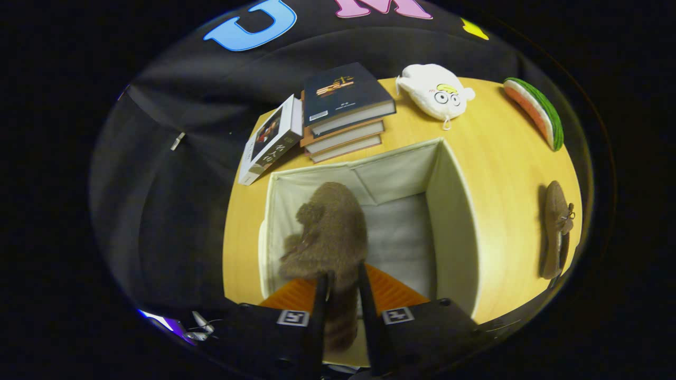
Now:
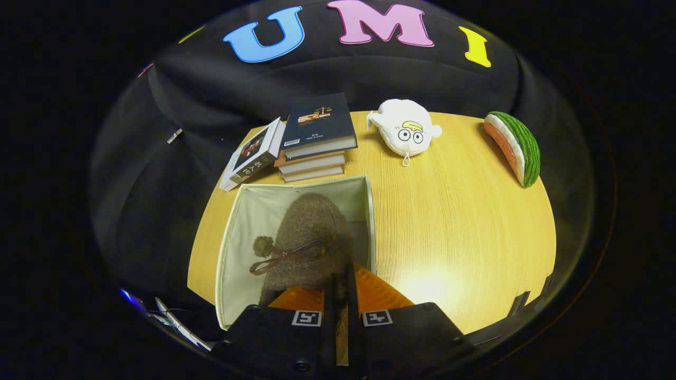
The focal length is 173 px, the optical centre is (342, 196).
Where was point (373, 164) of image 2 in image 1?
[412, 131]
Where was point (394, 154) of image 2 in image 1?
[432, 118]
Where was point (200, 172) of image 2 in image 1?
[215, 172]
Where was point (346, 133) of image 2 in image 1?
[381, 98]
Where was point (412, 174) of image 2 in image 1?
[455, 138]
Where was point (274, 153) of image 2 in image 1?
[298, 131]
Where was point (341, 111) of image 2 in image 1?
[364, 78]
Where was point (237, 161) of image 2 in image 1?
[253, 150]
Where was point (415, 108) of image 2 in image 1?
[443, 72]
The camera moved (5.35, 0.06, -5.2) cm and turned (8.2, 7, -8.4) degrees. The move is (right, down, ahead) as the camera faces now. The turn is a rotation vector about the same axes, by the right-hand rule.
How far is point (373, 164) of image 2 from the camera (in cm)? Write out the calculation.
Same point in image 1: (412, 131)
Lens distortion: too large to triangulate
Depth ~ 42.7 cm
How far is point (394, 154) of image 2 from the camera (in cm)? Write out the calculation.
Same point in image 1: (432, 118)
Lens distortion: too large to triangulate
Depth ~ 43.6 cm
